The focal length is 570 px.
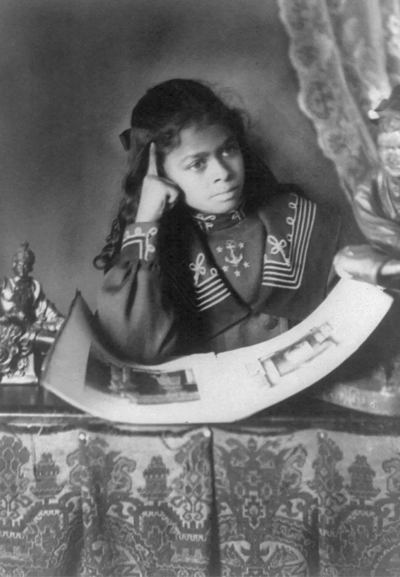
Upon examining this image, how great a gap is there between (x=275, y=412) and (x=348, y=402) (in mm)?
306

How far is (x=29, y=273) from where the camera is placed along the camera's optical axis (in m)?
2.56

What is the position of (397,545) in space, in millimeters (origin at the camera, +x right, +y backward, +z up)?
(791, -2277, -1028)

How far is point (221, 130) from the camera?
247 centimetres

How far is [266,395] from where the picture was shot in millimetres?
2346

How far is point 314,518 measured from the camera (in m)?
2.32

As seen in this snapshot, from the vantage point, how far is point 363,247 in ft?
7.94

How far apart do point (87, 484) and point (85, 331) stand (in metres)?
0.64

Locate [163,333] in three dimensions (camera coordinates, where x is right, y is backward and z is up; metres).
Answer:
(-0.15, -2.41, -0.19)

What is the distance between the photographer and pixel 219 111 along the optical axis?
8.14 ft

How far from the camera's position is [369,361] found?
2367 mm

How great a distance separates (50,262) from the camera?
2557mm

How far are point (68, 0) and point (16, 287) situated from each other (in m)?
1.31

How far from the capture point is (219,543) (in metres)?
2.36

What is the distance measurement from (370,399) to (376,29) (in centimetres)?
156

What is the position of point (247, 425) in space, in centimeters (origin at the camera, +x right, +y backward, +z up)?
(20, -234, -56)

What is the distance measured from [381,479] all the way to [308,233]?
1052 mm

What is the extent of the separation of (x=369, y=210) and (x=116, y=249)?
3.61 ft
